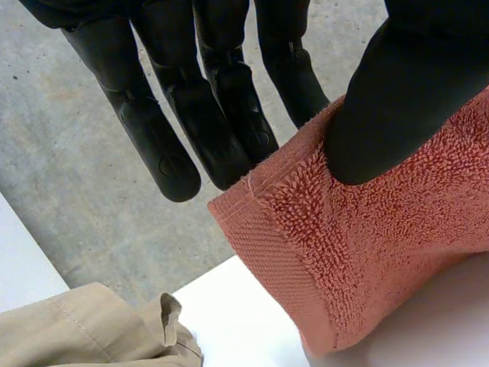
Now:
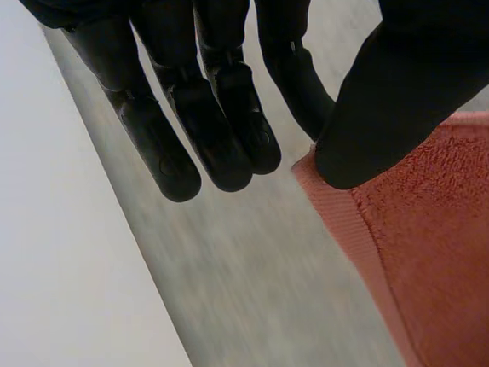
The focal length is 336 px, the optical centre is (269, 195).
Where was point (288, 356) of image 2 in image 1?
[140, 245]
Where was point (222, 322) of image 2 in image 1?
[77, 223]
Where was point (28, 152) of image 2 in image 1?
out of view
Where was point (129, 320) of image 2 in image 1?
out of view
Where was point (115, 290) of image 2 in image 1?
out of view
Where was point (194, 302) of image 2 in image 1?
[47, 208]
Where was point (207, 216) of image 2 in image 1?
[51, 127]
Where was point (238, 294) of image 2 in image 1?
[90, 197]
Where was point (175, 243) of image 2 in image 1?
[19, 154]
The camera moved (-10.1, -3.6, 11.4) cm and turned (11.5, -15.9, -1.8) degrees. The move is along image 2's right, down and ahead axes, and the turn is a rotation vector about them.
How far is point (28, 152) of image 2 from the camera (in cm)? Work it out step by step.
Same point in image 1: out of view, so can't triangulate
Depth by eye ≈ 48.6 cm
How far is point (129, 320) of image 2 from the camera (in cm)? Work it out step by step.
Same point in image 1: out of view, so can't triangulate
Depth by eye ≈ 47.2 cm
